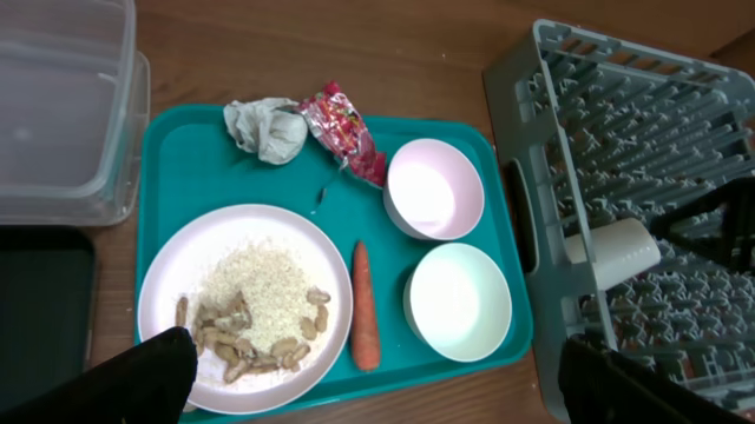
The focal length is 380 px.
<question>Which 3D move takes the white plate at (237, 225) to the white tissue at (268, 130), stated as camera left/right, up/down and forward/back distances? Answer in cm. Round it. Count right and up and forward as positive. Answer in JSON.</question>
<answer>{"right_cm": 3, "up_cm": 9, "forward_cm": 0}</answer>
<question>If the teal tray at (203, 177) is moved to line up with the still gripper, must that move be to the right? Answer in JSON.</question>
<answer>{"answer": true}</answer>
